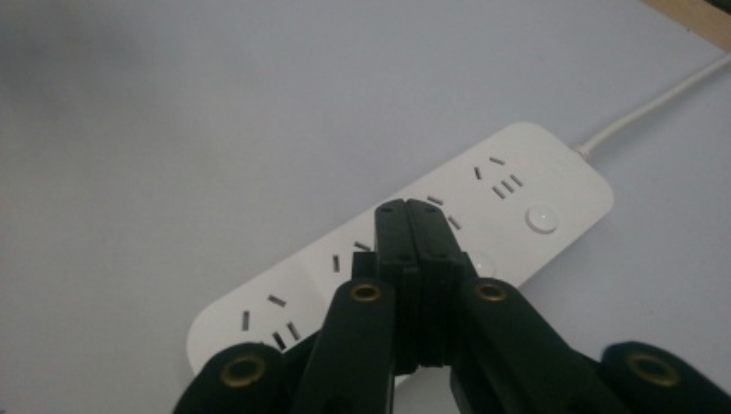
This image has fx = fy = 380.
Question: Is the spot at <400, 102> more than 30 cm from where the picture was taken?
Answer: No.

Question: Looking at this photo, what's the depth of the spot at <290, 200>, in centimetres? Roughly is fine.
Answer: 21

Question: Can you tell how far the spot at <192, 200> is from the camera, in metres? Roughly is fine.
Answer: 0.21

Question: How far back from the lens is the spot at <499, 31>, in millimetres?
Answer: 300

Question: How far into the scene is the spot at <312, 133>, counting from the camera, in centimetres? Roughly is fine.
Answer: 24

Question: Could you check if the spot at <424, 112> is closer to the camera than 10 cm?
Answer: No.

